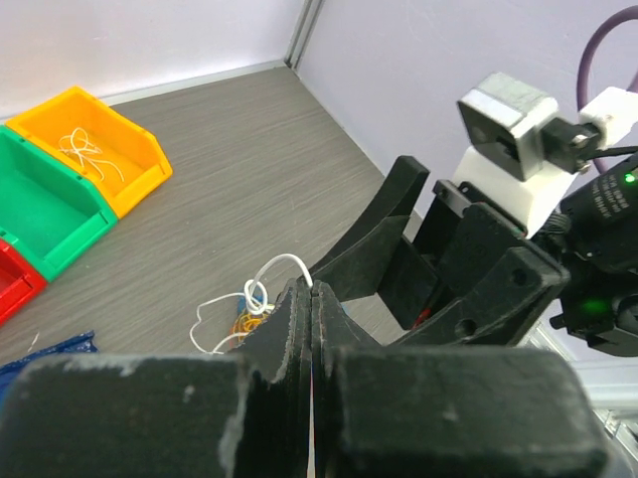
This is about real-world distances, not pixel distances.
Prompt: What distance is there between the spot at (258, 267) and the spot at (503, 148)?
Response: 0.490 m

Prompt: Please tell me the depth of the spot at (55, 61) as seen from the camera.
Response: The spot at (55, 61) sits about 0.601 m away.

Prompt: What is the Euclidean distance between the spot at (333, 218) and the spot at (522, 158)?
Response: That's roughly 0.563 m.

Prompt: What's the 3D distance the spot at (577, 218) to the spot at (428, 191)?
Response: roughly 0.611 m

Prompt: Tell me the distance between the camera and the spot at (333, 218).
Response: The depth is 0.740 m.

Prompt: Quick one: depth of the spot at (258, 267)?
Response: It's roughly 0.632 m from the lens.

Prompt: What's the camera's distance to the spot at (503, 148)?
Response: About 0.188 m.

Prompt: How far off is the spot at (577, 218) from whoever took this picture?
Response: 0.233 m from the camera.

